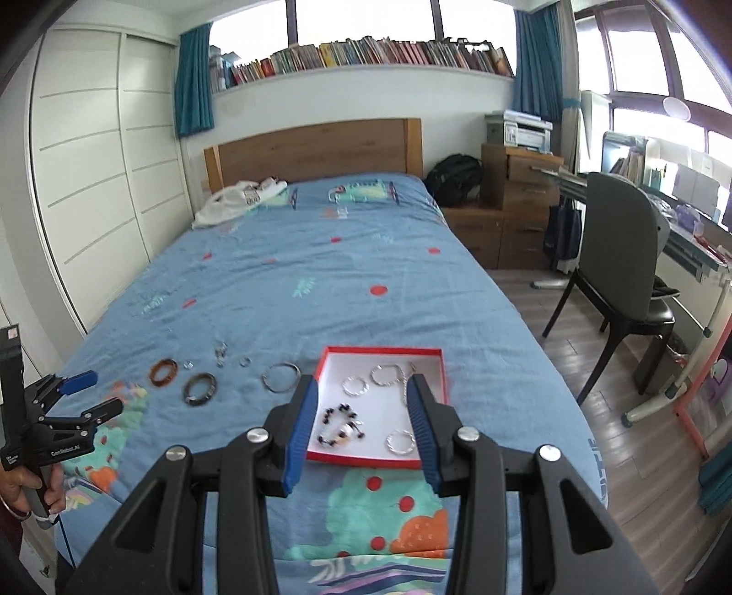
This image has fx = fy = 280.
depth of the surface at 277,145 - 1.6m
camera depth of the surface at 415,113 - 1.6m
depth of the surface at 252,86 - 1.4m
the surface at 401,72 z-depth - 1.4m
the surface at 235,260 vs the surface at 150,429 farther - The surface at 235,260
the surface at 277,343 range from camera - 0.6m
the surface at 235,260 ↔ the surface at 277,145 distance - 1.2m
